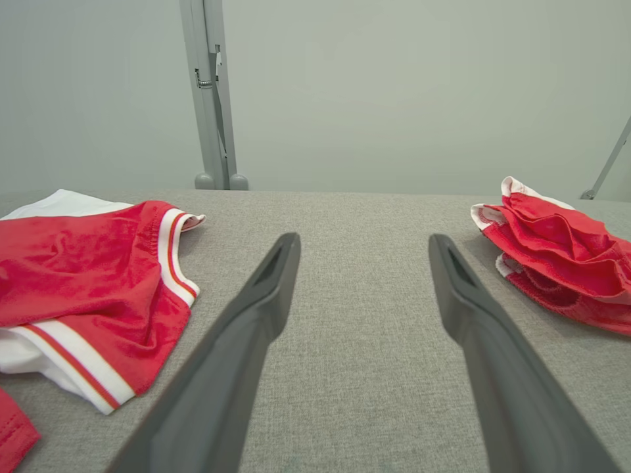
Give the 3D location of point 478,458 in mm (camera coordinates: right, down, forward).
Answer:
(88, 120, 163)

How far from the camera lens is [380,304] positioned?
0.795 feet

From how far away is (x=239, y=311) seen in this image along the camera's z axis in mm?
76

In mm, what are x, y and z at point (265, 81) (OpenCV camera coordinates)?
(-92, -293, 606)

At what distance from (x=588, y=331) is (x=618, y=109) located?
744mm

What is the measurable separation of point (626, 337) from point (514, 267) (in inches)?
3.78

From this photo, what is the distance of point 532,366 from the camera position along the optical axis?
58mm

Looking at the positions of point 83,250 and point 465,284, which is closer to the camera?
point 465,284

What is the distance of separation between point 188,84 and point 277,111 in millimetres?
162

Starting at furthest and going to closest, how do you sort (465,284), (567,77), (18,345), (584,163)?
(584,163) → (567,77) → (18,345) → (465,284)

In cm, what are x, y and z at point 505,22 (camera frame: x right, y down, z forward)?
(35.9, -40.9, 54.7)

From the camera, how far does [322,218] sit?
13.81 inches

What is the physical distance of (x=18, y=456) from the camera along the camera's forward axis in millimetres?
159

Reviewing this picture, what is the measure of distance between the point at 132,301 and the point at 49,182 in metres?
0.661

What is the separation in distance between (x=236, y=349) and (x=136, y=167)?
2.363ft

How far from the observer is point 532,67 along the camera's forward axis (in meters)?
0.593

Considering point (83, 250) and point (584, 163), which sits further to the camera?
point (584, 163)

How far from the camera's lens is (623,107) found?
2.093 ft

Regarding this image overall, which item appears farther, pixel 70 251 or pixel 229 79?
pixel 229 79

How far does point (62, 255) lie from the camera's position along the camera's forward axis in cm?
24.4

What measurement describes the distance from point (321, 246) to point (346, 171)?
0.451m

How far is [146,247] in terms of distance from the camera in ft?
0.875

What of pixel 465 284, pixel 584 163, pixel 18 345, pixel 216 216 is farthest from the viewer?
pixel 584 163
